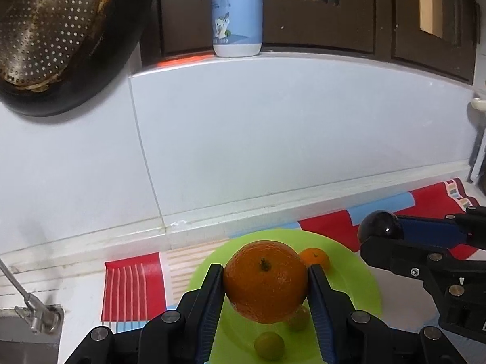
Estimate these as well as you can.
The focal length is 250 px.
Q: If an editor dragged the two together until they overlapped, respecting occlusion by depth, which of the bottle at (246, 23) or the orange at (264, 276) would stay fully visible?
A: The orange
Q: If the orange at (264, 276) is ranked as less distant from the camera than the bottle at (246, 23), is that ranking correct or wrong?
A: Correct
